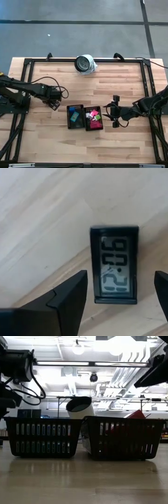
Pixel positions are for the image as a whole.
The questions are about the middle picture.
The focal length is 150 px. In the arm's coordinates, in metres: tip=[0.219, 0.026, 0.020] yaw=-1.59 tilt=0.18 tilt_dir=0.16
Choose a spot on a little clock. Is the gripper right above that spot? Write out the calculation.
Little clock: at (114, 263)
Spot straight below the gripper: (119, 273)
Error right in the picture ≈ -0.004 m
Error up in the picture ≈ 0.008 m
Picture right, in the arm's axes = (cos(yaw), sin(yaw)) = (cos(-1.59), sin(-1.59)) = (-0.019, -1.000)
Picture up, in the arm's axes = (-sin(yaw), cos(yaw)) = (1.000, -0.019)
Move = error right × picture right + error up × picture up = -0.004 × (-0.019, -1.000) + 0.008 × (1.000, -0.019) = (0.008, 0.004) m
Target = tip + move = (0.219, 0.026) + (0.008, 0.004) = (0.227, 0.030) m
Length of the move = √(0.008² + 0.004²) = 0.009 m
Lined up (within 0.02 m)? 0.009 < 0.02, so yes
